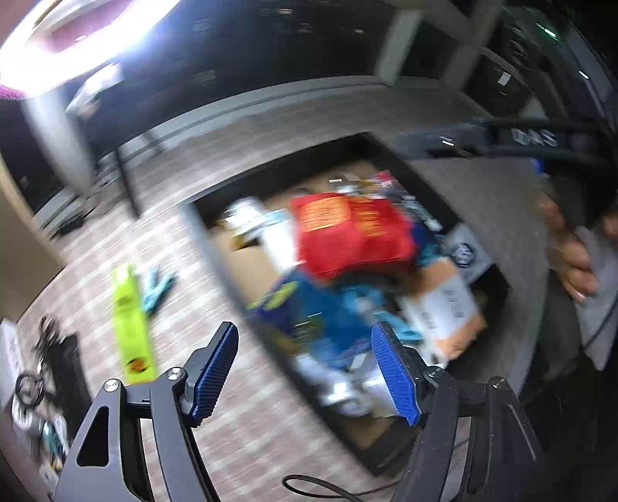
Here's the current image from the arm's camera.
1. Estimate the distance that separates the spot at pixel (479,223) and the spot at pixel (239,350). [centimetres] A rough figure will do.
Best guess: 49 cm.
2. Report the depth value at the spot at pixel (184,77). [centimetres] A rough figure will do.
The camera is 30 cm from the spot at pixel (184,77).
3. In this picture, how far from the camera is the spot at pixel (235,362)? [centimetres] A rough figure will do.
23 cm from the camera.
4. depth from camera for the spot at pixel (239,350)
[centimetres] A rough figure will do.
Around 23 cm.
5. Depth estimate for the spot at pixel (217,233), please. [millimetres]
Estimated at 278 mm.
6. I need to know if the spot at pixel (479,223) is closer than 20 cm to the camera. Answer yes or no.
No
